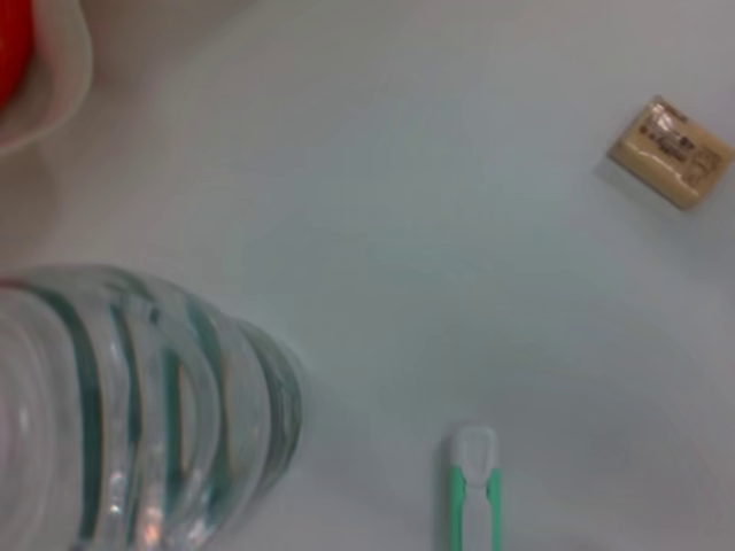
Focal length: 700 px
(1) What's the z-distance of pixel <526, 509> from the camera in inches? Return JSON.
Solution: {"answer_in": 8.9}
(2) How far back from the lens is pixel <540, 312> in inches? Return JSON.
Solution: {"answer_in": 9.3}
(3) How far back from the lens is pixel <306, 496> in inches? Return JSON.
Solution: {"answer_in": 9.1}
(4) How far into the scene is pixel <436, 350>, counting from the camera in inches? Return JSON.
Solution: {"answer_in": 9.3}
(5) depth of pixel <333, 210>
Use inches. Return JSON.
Solution: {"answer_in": 9.7}
(6) Give the depth of pixel <621, 331> relative to the camera. Use inches. Return JSON.
Solution: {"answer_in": 9.2}
(7) Tell me how far into the scene pixel <600, 498> sits, measured from the camera. Use inches. Return JSON.
Solution: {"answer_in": 8.9}
(8) What is the direct line distance between pixel <600, 498> and pixel <540, 312> in inches? Return JSON.
Solution: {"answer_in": 2.4}
